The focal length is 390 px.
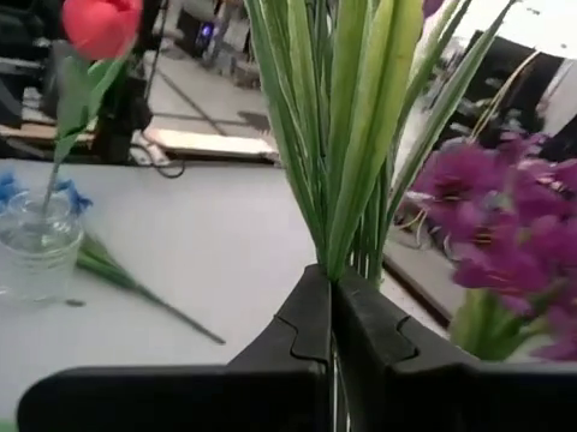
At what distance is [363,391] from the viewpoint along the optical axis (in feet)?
0.239

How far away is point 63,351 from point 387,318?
37.0cm

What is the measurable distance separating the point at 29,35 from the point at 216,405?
348 mm

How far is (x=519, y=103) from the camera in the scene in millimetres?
2733

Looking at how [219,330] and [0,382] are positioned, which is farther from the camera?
[219,330]

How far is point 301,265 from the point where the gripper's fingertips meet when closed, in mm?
508

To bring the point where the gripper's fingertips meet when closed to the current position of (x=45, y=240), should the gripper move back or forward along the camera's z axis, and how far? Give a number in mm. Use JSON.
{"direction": "forward", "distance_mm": 243}

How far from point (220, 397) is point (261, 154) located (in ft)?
2.940

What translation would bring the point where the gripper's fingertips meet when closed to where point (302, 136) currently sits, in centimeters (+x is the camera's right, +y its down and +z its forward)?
(-0.8, -4.3, 0.0)

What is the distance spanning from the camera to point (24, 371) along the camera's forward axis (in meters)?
0.321

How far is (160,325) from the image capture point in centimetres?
41.4

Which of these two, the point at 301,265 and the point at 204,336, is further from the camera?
the point at 301,265

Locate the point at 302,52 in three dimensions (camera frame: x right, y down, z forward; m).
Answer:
(0.004, -0.045, 0.107)

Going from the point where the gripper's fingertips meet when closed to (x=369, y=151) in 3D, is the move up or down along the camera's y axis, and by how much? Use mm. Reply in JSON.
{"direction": "up", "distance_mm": 38}

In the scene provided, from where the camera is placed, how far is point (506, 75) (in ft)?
9.039

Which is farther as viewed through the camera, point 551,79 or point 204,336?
point 551,79

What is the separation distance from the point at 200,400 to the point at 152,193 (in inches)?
24.36

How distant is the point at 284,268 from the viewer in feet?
1.934

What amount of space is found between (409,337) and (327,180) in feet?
0.170

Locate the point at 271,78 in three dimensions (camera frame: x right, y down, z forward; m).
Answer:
(-0.005, -0.038, 0.109)

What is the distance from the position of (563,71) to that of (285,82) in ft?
10.763

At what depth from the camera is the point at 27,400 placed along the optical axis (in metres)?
0.036

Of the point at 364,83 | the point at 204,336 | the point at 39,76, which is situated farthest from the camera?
the point at 204,336

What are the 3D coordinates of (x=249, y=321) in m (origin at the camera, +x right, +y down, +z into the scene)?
(-0.047, 0.128, 0.470)

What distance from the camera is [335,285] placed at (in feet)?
0.298

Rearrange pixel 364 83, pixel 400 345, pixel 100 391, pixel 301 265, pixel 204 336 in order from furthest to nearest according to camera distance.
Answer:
pixel 301 265 → pixel 204 336 → pixel 364 83 → pixel 400 345 → pixel 100 391

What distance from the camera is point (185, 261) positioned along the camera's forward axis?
1.687ft
